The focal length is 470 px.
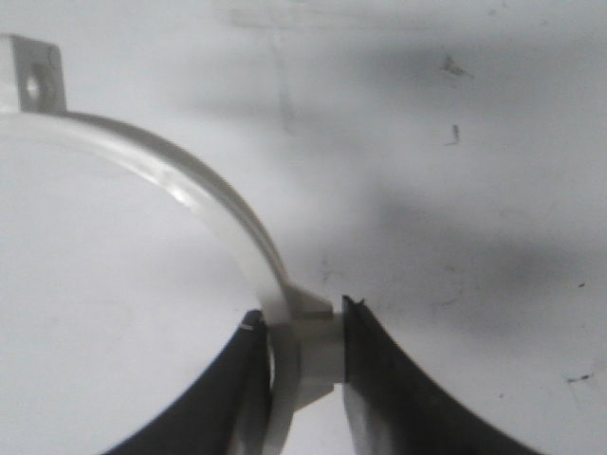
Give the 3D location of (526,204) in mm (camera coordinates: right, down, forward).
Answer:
(98, -5, 203)

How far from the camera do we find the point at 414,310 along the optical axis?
0.704ft

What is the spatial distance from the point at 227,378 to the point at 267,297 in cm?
2.7

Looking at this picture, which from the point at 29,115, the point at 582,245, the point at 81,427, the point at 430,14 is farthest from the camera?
the point at 81,427

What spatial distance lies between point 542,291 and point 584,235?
0.03 meters

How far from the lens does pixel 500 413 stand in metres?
0.23

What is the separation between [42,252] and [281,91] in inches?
5.05

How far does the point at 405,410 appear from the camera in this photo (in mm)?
70

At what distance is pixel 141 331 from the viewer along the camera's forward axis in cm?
21.8

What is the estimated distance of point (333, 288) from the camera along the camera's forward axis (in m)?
0.21

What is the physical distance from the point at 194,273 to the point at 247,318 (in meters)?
0.11

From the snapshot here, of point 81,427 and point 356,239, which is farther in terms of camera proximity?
point 81,427

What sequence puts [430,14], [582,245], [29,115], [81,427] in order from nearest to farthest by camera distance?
1. [29,115]
2. [430,14]
3. [582,245]
4. [81,427]

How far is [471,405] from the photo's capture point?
224 millimetres

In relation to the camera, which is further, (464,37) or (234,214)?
(464,37)

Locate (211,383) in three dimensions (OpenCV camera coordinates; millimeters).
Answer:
(-15, 29, 80)

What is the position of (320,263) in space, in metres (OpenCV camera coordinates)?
(0.009, 0.021, 0.210)

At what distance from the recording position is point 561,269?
0.688 ft

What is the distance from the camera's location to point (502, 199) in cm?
20.3

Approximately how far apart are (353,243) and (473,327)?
69mm

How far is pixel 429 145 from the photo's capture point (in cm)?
19.8

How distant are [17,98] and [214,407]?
3.00 inches

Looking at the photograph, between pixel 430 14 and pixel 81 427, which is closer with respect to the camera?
pixel 430 14
